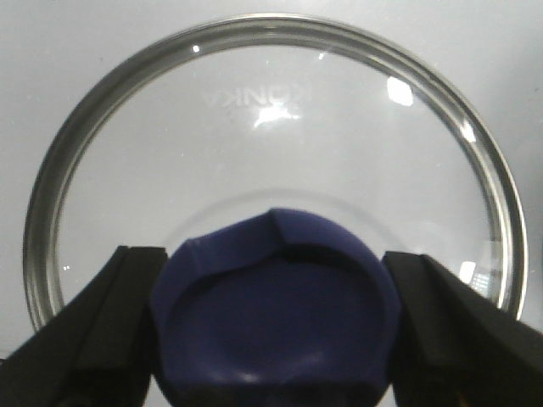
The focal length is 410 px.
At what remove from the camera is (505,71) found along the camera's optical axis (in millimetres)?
234

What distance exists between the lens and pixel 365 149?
0.246 meters

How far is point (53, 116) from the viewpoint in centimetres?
25.2

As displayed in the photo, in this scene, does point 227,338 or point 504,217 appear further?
point 504,217

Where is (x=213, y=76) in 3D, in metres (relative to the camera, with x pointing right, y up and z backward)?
(-0.034, 0.063, -0.245)

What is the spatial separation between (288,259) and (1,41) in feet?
0.850

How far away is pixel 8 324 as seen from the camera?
254mm

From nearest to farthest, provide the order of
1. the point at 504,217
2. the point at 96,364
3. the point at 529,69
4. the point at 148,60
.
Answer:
the point at 96,364
the point at 148,60
the point at 504,217
the point at 529,69

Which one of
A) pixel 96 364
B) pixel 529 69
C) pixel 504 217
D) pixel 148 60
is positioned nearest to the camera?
pixel 96 364

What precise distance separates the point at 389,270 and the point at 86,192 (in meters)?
0.207

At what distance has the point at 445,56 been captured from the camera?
23.6 centimetres

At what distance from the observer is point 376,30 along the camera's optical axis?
0.238m

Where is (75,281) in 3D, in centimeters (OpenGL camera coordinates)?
(-11.7, -5.8, -25.0)

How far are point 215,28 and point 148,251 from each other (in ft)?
0.410

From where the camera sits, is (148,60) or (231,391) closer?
(231,391)

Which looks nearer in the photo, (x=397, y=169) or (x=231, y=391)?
(x=231, y=391)

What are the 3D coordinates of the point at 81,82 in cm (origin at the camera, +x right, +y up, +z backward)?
(-11.3, 6.1, -25.0)

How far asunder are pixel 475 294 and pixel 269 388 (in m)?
0.045

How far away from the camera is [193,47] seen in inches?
7.43

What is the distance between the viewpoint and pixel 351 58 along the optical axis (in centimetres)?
21.2

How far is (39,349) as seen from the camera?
0.232ft

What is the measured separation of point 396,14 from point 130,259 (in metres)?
0.208

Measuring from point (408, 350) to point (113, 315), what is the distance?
0.058 metres
